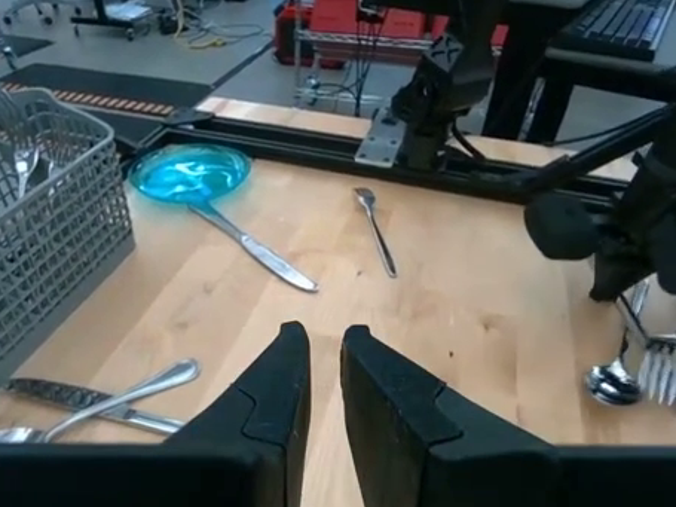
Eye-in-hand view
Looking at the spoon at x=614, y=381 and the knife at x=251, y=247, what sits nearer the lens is the spoon.
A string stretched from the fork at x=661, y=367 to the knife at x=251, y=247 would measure 15.0 in.
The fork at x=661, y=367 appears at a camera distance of 16.3 in.
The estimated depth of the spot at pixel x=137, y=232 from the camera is 20.7 in.
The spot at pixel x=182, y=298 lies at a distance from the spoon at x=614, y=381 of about 14.8 in.
